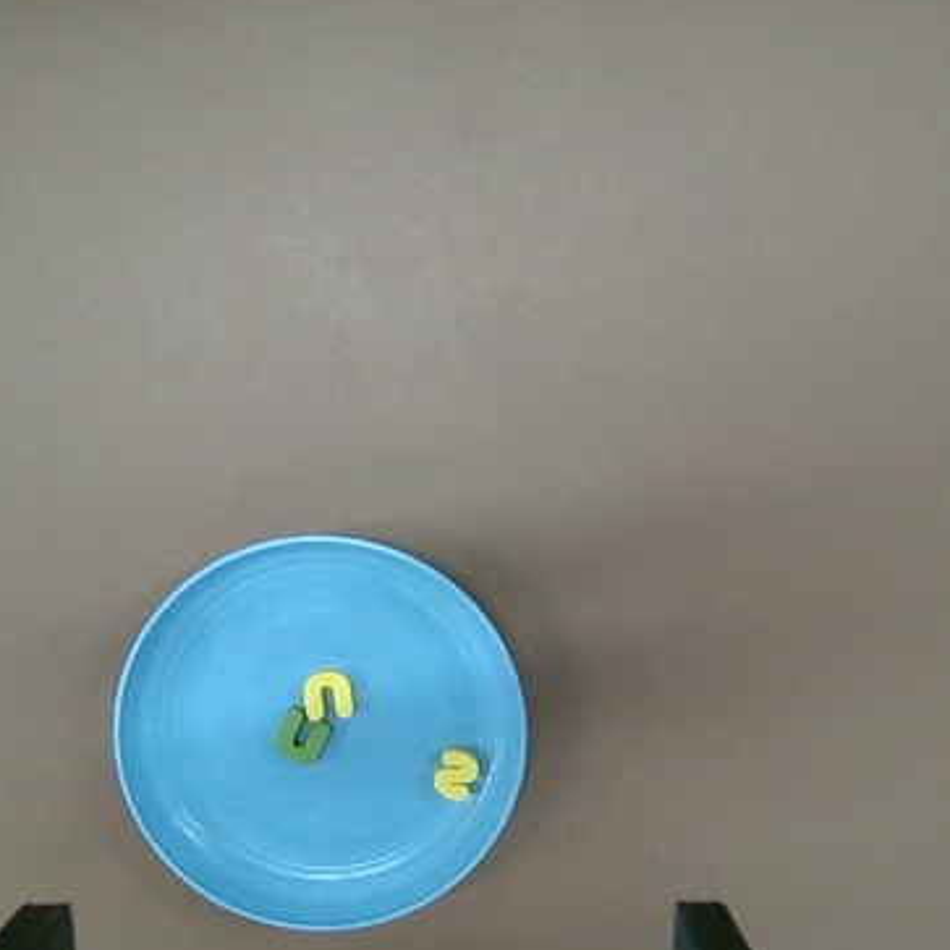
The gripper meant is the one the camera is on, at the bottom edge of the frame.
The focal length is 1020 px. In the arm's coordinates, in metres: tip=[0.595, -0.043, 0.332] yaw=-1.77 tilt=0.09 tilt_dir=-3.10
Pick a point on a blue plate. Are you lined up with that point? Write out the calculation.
Blue plate: pixel (344, 841)
Going straight down, the gripper lands at: (406, 557)
Error right in the picture: about -0.036 m
Error up in the picture: about -0.148 m
Picture right, in the arm's axes = (cos(yaw), sin(yaw)) = (cos(-1.77), sin(-1.77)) = (-0.198, -0.980)
Picture up, in the arm's axes = (-sin(yaw), cos(yaw)) = (0.980, -0.198)
Move = error right * picture right + error up * picture up = -0.036 * (-0.198, -0.980) + (-0.148) * (0.980, -0.198) = (-0.138, 0.065) m
Goal = tip + move = (0.595, -0.043) + (-0.138, 0.065) = (0.457, 0.022) m
Distance to move = sqrt((-0.138)^2 + 0.065^2) = 0.153 m
Lined up (within 0.02 m)? 0.153 >= 0.02, so no
